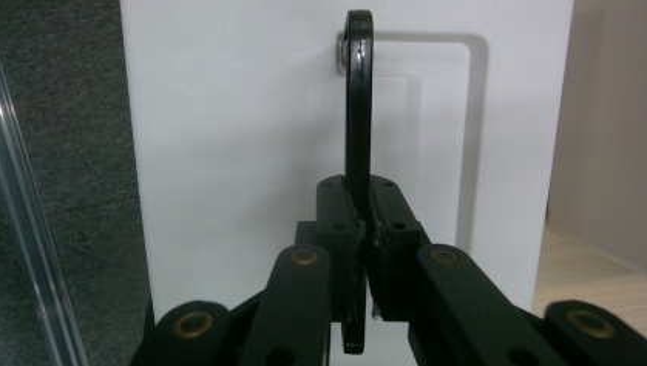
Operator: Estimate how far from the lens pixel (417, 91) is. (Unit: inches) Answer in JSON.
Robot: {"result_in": 8.0}
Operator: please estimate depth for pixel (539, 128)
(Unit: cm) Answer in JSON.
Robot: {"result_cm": 21.2}
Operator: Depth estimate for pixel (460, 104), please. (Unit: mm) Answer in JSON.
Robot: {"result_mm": 206}
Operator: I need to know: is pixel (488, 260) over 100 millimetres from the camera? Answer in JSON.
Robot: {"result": true}
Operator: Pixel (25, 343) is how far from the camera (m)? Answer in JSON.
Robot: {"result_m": 0.948}
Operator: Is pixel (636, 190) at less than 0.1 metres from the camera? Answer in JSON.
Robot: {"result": false}
